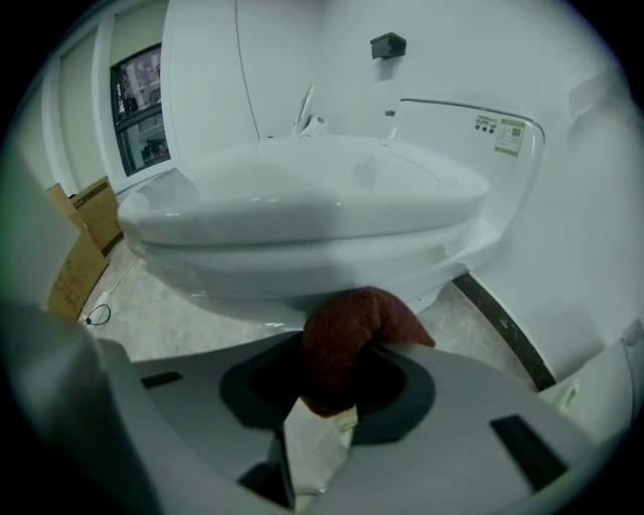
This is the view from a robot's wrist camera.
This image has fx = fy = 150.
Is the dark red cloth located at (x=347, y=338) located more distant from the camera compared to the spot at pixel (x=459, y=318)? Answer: No.
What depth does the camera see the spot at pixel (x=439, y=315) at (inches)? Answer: 19.4
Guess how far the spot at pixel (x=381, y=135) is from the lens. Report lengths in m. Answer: 0.732
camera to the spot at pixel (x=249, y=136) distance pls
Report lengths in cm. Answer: 118.8
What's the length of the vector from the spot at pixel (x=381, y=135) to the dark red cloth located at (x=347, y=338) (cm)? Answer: 105.9
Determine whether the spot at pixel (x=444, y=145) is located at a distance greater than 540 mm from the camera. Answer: No.
